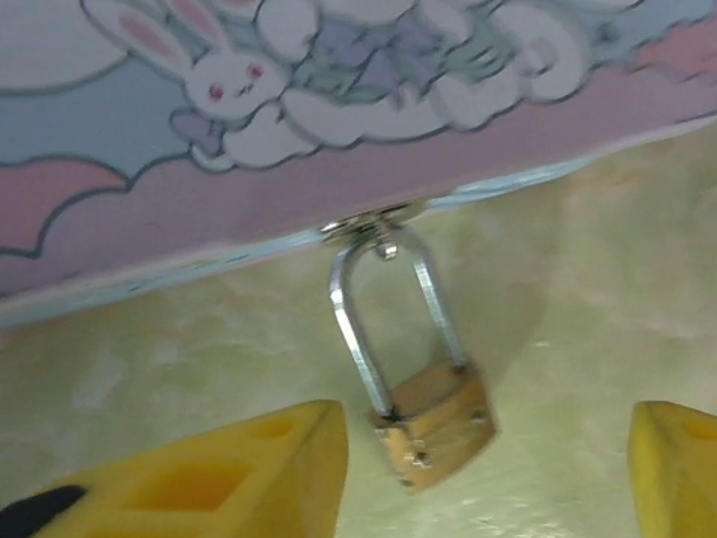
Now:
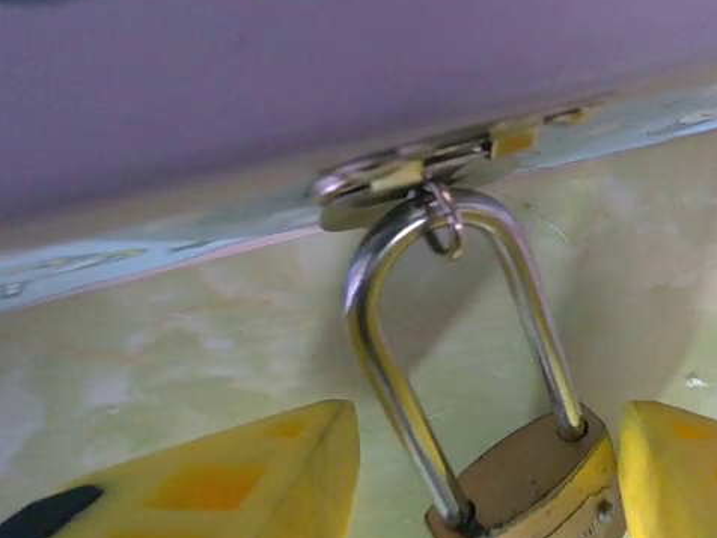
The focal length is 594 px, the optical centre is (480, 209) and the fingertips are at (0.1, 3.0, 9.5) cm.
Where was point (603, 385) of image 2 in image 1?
[480, 344]
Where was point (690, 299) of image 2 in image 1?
[537, 291]
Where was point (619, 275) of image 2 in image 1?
[490, 275]
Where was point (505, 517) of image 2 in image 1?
[416, 411]
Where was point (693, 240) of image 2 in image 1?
[538, 252]
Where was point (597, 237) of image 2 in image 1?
[474, 251]
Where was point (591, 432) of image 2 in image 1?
[468, 364]
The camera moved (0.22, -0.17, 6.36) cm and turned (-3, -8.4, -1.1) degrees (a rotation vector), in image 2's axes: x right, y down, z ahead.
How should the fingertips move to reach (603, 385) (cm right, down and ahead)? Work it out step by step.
Match in image 1: (480, 344)
Lens distortion: small
Without the rotation = (480, 344) rotated by (3, 8.4, 1.1) degrees = (565, 314)
Disparity in y = 314 − 385 = -71 px
Pixels from centre = 314 − 209 = 105 px
Depth = (focal length × move down − pixels from centre × move ahead) ÷ disparity = (594 × (-0.17) − 105 × 6.36) ÷ (-71) = (-100.98 − 667.8) ÷ (-71) = -768.78 ÷ (-71) = 10.8 cm
Right of the camera = (x − centre x) × depth ÷ focal length = (603 − 480) × 10.8 ÷ 594 = 2.2 cm
Down from the camera = (y − centre y) × depth ÷ focal length = (385 − 209) × 10.8 ÷ 594 = 3.2 cm
Offset = (right, down, depth) − fingertips = (2.2, 3.2, 10.8) − (0.1, 3.0, 9.5) = (2.1, 0.2, 1.3) cm
If I closed now, would that point be between the fingertips? maybe
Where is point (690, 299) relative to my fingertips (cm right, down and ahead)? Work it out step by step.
Match in image 1: (537, 291)
Lens distortion: small
Without the rotation = (537, 291) rotated by (3, 8.4, 1.1) degrees = (625, 263)
Disparity in x = 625 − 690 = -65 px
Pixels from centre = 625 − 480 = 145 px
Depth = (focal length × move right − pixels from centre × move ahead) ÷ disparity = (594 × 0.22 − 145 × 6.36) ÷ (-65) = (130.68 − 922.2) ÷ (-65) = -791.52 ÷ (-65) = 12.2 cm
Right of the camera = (x − centre x) × depth ÷ focal length = (690 − 480) × 12.2 ÷ 594 = 4.3 cm
Down from the camera = (y − centre y) × depth ÷ focal length = (299 − 209) × 12.2 ÷ 594 = 1.8 cm
Offset = (right, down, depth) − fingertips = (4.3, 1.8, 12.2) − (0.1, 3.0, 9.5) = (4.2, -1.2, 2.7) cm
If I closed now, would that point be between the fingertips? no
